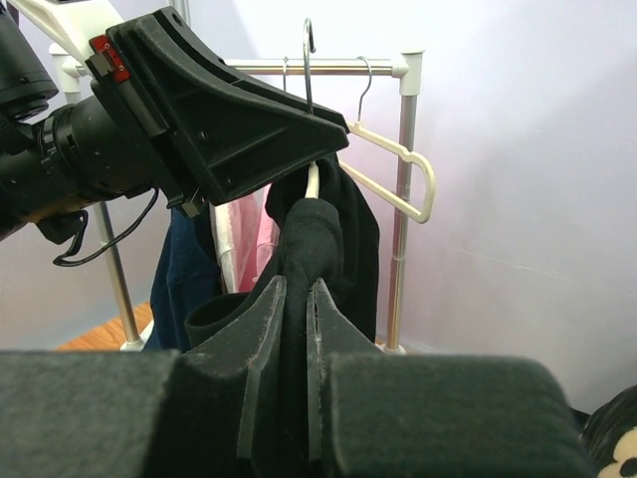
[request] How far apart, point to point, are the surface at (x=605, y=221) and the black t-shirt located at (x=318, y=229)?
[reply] About 0.581 meters.
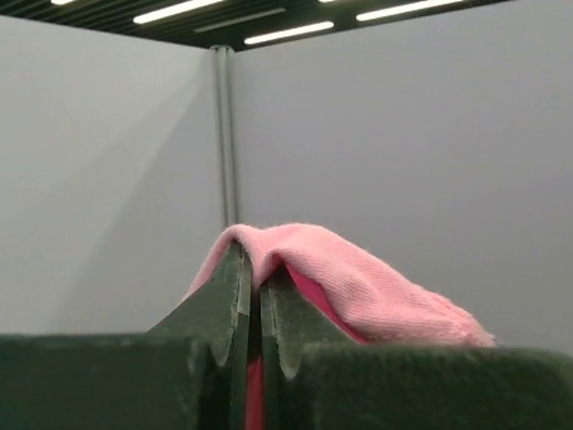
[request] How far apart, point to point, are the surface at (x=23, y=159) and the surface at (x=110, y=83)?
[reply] About 0.187 meters.
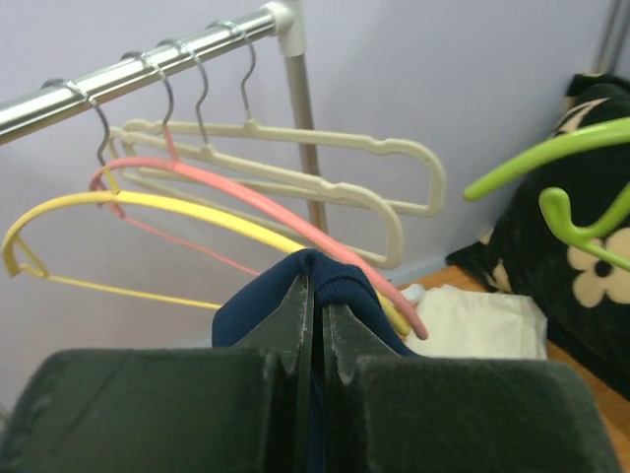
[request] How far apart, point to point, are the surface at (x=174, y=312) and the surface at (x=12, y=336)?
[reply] About 0.247 meters.
